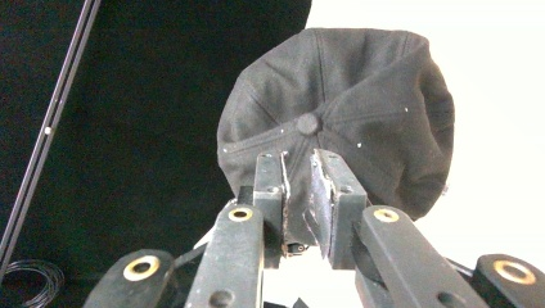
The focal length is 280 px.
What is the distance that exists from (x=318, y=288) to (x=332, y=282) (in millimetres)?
32

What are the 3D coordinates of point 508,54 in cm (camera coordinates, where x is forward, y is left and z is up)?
(33.6, -28.6, 12.0)

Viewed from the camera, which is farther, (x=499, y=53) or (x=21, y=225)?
(x=21, y=225)

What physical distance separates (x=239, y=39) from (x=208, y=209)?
0.83 meters

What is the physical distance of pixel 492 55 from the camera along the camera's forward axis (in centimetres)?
34.8

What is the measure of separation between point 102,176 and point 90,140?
16.0 cm

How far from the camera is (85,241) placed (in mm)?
1207

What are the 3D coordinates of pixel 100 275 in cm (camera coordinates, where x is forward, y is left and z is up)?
(129.7, 80.1, -57.0)

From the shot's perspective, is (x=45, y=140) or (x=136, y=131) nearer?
(x=45, y=140)

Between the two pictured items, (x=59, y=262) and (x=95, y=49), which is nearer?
(x=95, y=49)

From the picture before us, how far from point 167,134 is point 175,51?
13.33 inches

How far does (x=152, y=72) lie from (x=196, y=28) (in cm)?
24.1

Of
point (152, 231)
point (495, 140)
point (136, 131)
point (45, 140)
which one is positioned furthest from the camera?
point (152, 231)

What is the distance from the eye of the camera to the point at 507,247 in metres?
0.29

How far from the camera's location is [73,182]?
1095mm

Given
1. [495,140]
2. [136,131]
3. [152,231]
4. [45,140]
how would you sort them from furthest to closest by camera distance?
[152,231], [136,131], [45,140], [495,140]

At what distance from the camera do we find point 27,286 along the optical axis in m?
1.16

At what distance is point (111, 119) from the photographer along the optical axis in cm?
107.3

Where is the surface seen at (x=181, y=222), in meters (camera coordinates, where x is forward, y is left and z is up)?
(1.385, 0.447, -0.343)

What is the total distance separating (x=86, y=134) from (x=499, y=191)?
121.6 centimetres

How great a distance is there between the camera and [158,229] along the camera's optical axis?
1.34m

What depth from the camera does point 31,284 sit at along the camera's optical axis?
3.825 ft

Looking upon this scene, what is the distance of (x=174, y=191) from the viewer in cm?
130.7
